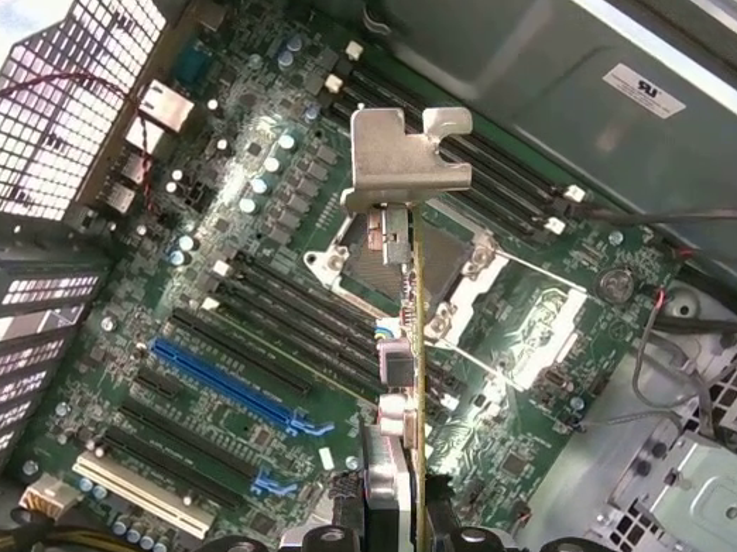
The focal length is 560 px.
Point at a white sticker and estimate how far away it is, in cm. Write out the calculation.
Location: (621, 76)
Endpoints: (610, 70), (675, 112)
Span in pixels = √((675 - 610)² + (112 - 70)²) = 77 px
Real span ≈ 3.0 cm
Distance from the camera = focal length · real span / span in pixels = 560 · 3.0 / 77 = 21.8 cm
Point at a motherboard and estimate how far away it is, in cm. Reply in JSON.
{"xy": [216, 387], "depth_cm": 32.4}
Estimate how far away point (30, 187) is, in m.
0.24
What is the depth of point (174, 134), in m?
0.29
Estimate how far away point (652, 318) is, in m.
0.31
